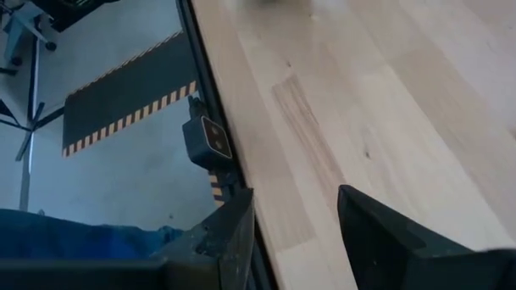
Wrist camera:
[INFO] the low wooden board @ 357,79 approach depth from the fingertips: 8.3 in
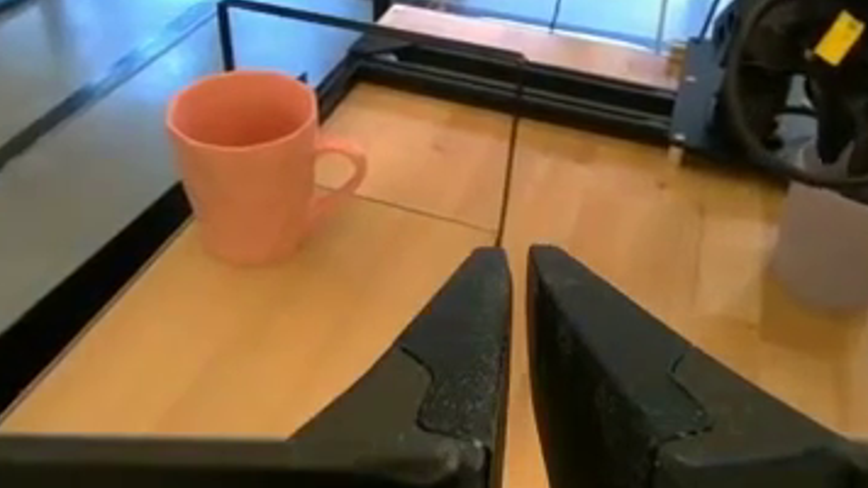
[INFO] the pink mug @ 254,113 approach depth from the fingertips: 15.4 in
